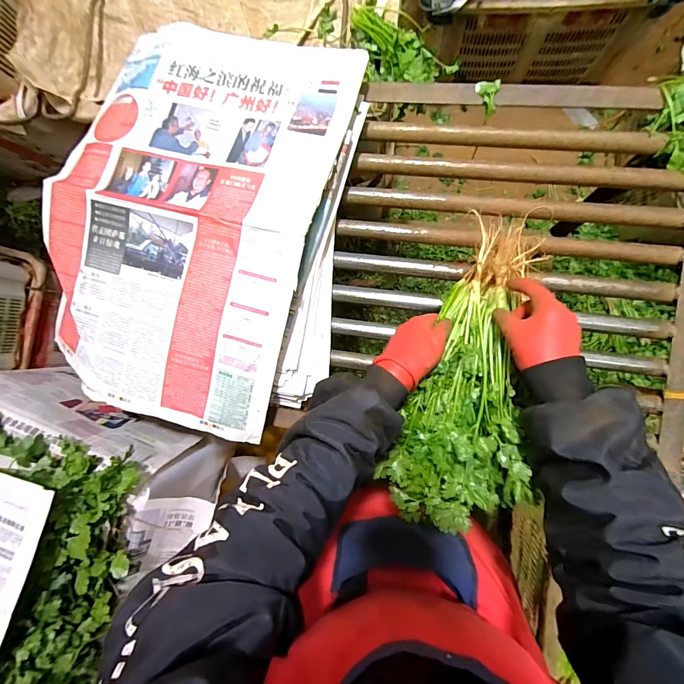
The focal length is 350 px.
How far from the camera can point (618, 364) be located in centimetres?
44.0

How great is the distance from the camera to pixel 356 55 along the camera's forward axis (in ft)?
1.507

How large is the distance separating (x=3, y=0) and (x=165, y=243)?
2.358 ft

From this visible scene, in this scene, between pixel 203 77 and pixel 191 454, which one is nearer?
pixel 203 77

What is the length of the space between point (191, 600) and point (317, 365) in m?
0.295

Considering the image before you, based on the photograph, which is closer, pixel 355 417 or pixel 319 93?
pixel 355 417

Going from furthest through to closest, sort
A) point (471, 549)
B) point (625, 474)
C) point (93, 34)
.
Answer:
point (93, 34) → point (471, 549) → point (625, 474)

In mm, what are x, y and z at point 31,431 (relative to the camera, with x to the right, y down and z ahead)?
(-460, 132, 519)

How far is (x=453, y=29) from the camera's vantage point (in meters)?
1.008

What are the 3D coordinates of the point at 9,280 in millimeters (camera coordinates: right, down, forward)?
(-1045, -193, 1101)

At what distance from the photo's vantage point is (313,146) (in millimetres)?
441

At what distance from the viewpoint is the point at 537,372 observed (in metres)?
0.344

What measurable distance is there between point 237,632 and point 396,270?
0.420 m

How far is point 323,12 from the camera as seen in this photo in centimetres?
62.3

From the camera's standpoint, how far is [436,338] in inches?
15.82

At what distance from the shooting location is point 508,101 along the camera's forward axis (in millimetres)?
467

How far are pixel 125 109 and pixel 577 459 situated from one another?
0.704m

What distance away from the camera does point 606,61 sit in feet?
3.535

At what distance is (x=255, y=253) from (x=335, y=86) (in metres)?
0.249

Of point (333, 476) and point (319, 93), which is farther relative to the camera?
point (319, 93)

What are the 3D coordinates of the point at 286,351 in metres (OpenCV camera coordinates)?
(-0.074, 0.012, 0.467)

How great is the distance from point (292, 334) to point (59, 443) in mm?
370

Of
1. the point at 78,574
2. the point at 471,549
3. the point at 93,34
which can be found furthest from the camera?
the point at 93,34
